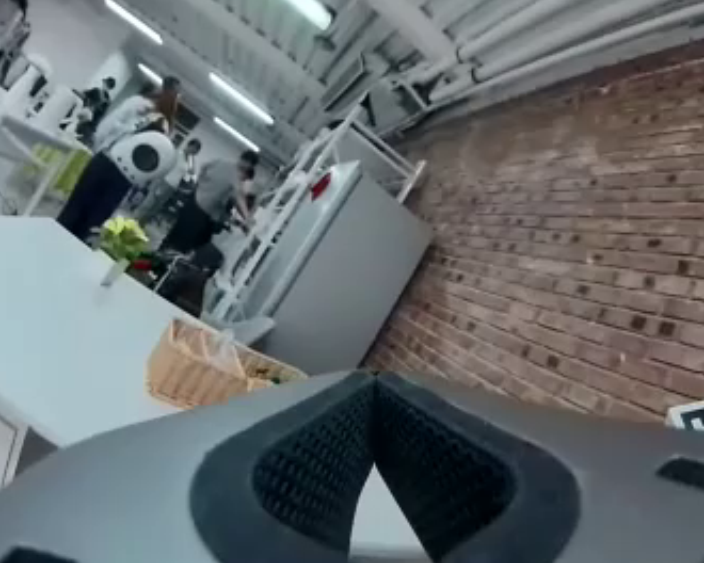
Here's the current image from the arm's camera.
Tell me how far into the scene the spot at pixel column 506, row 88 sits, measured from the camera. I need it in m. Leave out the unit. 1.721
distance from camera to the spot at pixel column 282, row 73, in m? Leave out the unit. 3.420
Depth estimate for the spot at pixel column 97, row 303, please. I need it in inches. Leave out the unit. 22.4
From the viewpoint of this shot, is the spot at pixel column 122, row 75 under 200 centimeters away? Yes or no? no
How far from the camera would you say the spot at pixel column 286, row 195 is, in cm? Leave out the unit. 251.2
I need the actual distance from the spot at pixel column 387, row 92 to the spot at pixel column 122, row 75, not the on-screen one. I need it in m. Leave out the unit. 4.364
